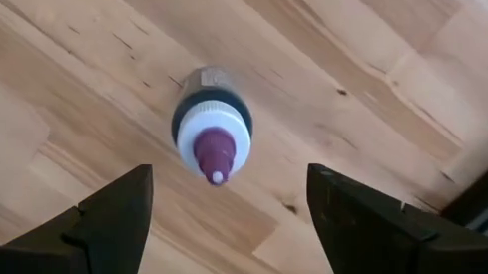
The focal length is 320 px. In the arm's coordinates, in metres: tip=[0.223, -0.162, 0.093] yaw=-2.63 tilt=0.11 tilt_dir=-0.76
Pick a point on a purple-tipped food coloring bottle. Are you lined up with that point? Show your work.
Purple-tipped food coloring bottle: at (213, 133)
Spot straight below the gripper: (230, 168)
Offset right in the picture ≈ -0.006 m
Offset up in the picture ≈ 0.014 m
Picture right, in the arm's axes = (cos(yaw), sin(yaw)) = (cos(-2.63), sin(-2.63)) = (-0.872, -0.490)
Picture up, in the arm's axes = (-sin(yaw), cos(yaw)) = (0.490, -0.872)
Move = offset right · picture right + offset up · picture up = -0.006 · (-0.872, -0.490) + 0.014 · (0.490, -0.872) = (0.012, -0.009) m
Goal = tip + move = (0.223, -0.162) + (0.012, -0.009) = (0.235, -0.171) m
Length of the move = √(0.012² + (-0.009)²) = 0.015 m
Lined up (within 0.02 m)? 0.015 < 0.02, so yes
